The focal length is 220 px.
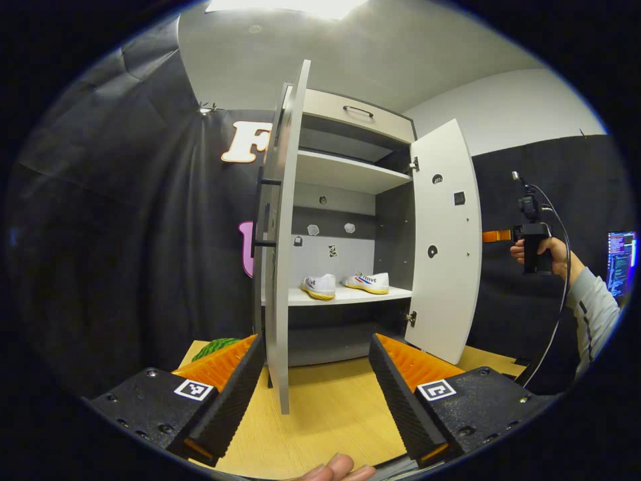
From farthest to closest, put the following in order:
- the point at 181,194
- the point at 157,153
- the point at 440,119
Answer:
the point at 440,119
the point at 181,194
the point at 157,153

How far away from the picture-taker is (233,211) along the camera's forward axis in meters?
0.927

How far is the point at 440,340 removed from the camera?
486mm

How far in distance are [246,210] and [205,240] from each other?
25.0 centimetres

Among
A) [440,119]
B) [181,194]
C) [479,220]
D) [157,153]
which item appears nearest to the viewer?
[479,220]

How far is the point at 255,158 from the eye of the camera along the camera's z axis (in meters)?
0.963

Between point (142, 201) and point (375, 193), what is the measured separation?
94.0 cm

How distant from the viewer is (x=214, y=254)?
0.888 m

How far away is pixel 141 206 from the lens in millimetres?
539

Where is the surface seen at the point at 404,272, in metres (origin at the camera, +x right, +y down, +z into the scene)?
(0.301, 0.130, 0.710)

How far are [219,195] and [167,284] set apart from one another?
1.698 ft

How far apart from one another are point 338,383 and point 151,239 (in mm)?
893

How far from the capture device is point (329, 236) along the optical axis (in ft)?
2.792

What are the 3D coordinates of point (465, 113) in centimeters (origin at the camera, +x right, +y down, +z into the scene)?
(134.9, -134.4, 129.2)

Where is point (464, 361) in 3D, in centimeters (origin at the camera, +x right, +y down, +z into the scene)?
(57.4, 53.8, 56.8)

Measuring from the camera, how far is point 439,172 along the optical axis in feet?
1.799

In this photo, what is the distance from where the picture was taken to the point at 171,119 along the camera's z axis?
1.934ft

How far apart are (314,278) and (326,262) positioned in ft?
0.962

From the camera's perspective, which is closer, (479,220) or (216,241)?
(479,220)

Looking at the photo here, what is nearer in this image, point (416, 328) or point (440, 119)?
point (416, 328)

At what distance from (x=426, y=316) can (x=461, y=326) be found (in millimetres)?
139

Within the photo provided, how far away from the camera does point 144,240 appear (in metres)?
0.587

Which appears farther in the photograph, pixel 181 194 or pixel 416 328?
pixel 181 194
